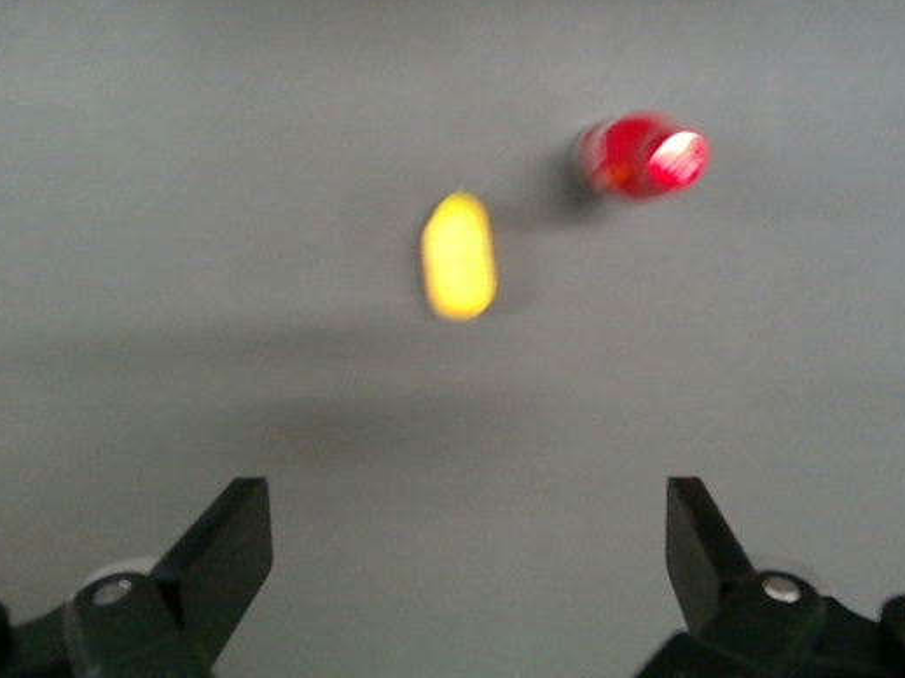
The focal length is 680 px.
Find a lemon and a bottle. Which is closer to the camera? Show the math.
Lemon: at (460, 254), depth ≈ 45.0 cm
Bottle: at (645, 156), depth ≈ 33.7 cm
Compare the depths: 33.7 < 45.0
Closer to the camera: bottle
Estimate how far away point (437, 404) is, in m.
0.509
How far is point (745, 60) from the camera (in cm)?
48.1
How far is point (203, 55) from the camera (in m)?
0.460
